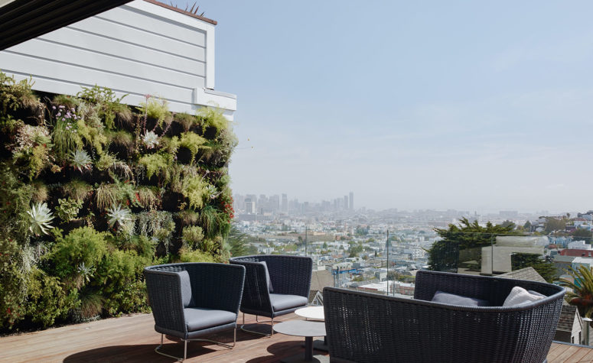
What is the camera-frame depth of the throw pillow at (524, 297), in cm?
348.6
